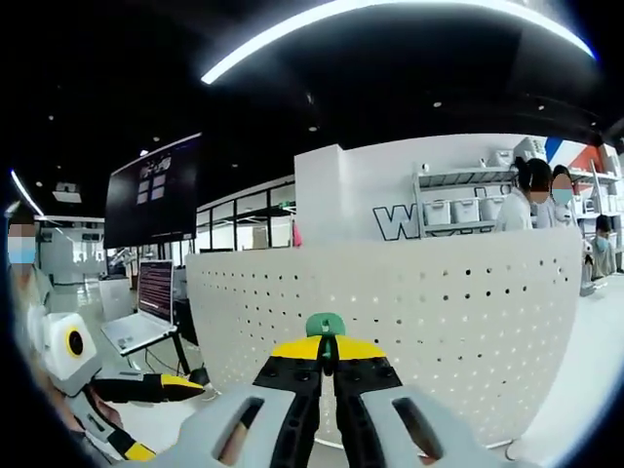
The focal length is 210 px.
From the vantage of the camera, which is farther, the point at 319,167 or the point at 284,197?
the point at 284,197

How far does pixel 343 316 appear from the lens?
234mm

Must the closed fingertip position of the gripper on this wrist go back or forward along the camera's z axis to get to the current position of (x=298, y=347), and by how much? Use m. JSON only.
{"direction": "back", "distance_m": 0.040}

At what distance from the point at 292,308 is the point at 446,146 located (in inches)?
114.38

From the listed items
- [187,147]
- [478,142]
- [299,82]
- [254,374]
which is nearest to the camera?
[254,374]

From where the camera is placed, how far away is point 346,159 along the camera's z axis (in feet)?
9.41

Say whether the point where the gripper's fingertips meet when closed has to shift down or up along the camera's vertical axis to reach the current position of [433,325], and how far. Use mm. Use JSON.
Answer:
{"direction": "down", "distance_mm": 38}

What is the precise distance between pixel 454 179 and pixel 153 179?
8.791ft

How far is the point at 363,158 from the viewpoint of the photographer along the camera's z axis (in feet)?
9.06

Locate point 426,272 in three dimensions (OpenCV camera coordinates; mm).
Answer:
(107, 35, 195)

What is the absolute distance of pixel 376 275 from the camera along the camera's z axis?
8.59 inches

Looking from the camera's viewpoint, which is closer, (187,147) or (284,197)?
(187,147)

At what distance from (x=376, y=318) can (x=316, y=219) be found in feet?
8.73

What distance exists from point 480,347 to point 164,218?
79.2 cm

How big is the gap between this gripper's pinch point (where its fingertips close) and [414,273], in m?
0.11

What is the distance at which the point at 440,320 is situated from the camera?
186 mm

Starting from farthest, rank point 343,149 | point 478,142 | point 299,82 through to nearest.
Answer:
1. point 343,149
2. point 478,142
3. point 299,82

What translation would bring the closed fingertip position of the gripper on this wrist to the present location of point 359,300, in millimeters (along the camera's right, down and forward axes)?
(29, 15, 98)

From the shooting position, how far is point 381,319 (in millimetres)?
215

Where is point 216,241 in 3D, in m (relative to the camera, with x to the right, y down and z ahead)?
(-2.774, 0.049, 4.829)

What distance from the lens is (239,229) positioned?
4457mm

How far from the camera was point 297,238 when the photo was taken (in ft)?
9.42

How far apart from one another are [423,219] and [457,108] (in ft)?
5.02

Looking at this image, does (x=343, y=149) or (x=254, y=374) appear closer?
(x=254, y=374)

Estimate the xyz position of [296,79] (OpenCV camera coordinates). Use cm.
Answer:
(-28.8, -167.5, 167.1)

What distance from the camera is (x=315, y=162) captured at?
2.87m

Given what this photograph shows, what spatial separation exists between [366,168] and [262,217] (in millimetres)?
2423
